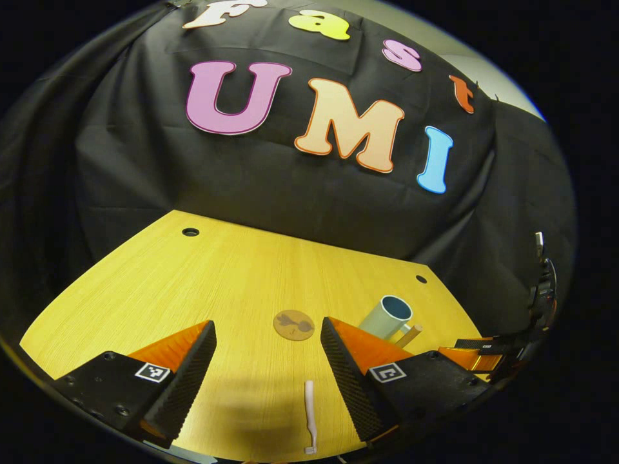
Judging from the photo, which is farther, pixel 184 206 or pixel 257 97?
pixel 184 206

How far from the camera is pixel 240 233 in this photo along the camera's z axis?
0.619 m

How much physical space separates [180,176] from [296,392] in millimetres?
687

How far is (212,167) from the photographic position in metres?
0.544

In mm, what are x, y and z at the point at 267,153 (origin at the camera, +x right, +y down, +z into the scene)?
(-116, -264, 559)

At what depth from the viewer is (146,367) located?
5.0 centimetres

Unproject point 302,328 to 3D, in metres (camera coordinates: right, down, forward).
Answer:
(-0.007, 0.200, 0.341)

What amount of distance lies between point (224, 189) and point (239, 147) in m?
0.161

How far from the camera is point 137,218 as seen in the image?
1.685 ft

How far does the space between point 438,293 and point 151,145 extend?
1.138 meters

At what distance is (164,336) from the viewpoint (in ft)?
0.697

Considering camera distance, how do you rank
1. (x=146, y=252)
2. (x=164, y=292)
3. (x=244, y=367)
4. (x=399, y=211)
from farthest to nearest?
(x=399, y=211) → (x=146, y=252) → (x=164, y=292) → (x=244, y=367)

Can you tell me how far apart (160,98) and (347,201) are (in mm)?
716

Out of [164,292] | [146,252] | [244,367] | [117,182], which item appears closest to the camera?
[244,367]

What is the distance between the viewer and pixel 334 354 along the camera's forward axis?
10.8 cm

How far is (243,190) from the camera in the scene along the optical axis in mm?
605

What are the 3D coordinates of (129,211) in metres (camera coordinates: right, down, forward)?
(-0.586, -0.085, 0.486)

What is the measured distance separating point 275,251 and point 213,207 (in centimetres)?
26.8

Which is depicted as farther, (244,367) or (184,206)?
(184,206)

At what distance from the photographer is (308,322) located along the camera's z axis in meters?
0.361

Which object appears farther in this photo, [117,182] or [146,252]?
[117,182]

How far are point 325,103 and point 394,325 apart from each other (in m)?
0.656

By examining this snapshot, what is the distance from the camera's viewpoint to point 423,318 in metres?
0.472
